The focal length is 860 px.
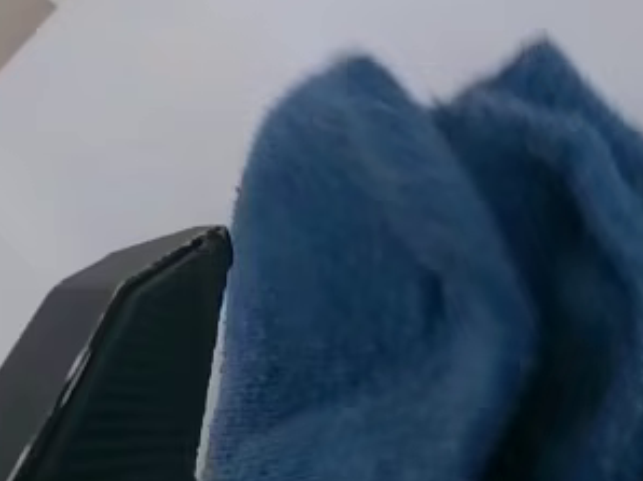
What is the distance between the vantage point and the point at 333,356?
11.1cm

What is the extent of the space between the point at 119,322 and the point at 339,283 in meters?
0.043

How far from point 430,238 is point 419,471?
2.7 cm

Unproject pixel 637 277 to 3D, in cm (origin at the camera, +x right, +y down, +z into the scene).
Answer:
(3.3, 0.4, 8.5)

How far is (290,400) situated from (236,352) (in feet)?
0.040

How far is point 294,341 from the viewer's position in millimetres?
116

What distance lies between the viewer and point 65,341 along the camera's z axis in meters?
0.073

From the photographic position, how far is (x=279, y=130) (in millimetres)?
129

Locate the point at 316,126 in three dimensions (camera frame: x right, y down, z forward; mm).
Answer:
(-1, -16, 122)

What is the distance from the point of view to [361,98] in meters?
0.120

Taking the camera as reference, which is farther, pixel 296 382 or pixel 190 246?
pixel 296 382

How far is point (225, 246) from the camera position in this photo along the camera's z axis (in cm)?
10.2

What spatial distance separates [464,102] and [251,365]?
0.153 ft

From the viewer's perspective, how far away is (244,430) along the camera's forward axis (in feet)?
0.383

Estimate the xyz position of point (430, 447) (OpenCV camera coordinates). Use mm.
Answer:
(12, 22, 90)

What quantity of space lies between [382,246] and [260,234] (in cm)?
2.3

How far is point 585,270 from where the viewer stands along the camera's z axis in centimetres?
9.5

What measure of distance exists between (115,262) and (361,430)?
0.114ft

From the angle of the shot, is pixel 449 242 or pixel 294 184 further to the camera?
pixel 294 184

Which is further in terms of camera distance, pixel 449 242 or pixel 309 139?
pixel 309 139

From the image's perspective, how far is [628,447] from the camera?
81 mm
